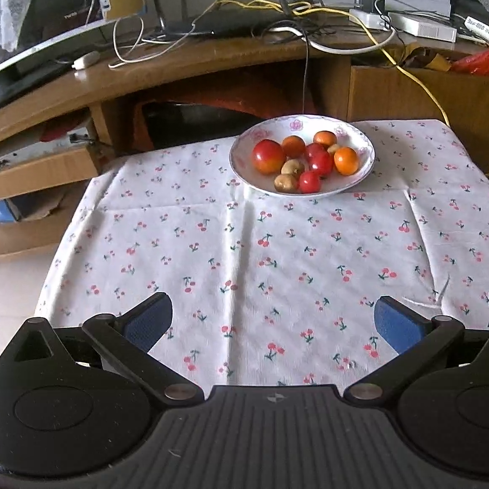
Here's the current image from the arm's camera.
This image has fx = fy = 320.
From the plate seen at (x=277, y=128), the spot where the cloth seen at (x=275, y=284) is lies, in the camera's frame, 0.2 cm left, 19.3 cm down and 14.6 cm back.
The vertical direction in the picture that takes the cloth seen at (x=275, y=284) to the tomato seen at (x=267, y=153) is up.
